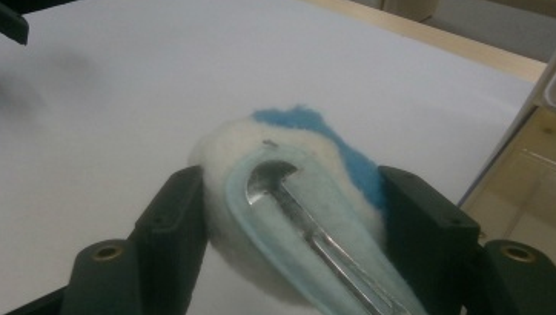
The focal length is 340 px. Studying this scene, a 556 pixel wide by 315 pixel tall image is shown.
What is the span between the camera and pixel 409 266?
3.15 inches

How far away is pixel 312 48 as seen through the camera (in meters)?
0.37

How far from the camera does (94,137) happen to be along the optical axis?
0.26 meters

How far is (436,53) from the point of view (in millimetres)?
366

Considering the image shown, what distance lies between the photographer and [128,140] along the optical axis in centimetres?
26.2

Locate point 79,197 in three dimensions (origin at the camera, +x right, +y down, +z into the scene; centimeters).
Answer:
(-13.7, 2.7, 22.1)

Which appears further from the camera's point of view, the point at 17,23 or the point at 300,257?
the point at 17,23

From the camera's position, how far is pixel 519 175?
209 millimetres

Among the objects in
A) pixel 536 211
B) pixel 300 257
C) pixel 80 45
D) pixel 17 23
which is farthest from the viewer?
pixel 80 45

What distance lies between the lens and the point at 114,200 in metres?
0.22

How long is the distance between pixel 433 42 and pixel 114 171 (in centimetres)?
37.1

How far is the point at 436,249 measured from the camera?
0.07m

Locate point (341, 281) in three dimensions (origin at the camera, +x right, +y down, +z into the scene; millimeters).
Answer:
(13, 26, 71)

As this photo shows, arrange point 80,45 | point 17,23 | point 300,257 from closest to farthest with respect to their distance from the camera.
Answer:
point 300,257, point 17,23, point 80,45

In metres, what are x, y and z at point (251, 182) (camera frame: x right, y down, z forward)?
(-0.006, 0.006, 0.078)

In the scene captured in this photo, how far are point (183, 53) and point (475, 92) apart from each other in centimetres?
29.1

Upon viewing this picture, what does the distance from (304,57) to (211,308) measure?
266 millimetres

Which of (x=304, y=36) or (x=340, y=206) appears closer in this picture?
(x=340, y=206)

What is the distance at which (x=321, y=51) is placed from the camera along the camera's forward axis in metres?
0.36

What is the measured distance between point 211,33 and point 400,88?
22.3 cm

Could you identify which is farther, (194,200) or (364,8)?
(364,8)

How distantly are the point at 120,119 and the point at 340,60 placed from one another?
8.72 inches

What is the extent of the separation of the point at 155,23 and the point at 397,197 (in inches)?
16.19
